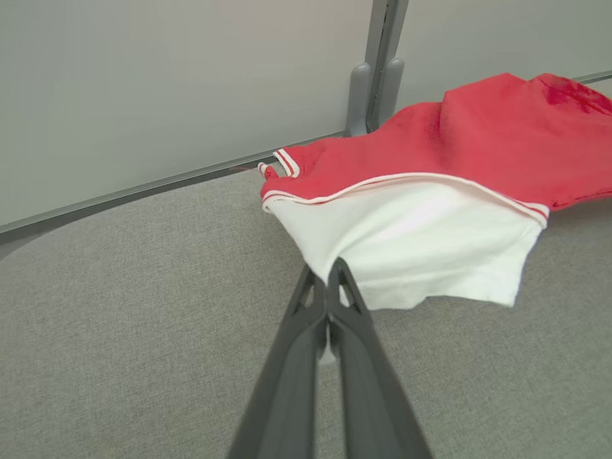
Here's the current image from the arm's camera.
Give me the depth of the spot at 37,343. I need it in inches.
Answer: 10.1 in from the camera.
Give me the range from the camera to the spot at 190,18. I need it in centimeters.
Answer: I'd say 44.1 cm.
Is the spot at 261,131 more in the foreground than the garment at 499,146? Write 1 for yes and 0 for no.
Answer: 0
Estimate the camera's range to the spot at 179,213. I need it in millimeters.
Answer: It's 310 mm away.
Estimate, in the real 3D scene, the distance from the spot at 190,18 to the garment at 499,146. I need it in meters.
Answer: Best guess: 0.427 m.
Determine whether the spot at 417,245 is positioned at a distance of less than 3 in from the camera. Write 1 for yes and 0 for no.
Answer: 0
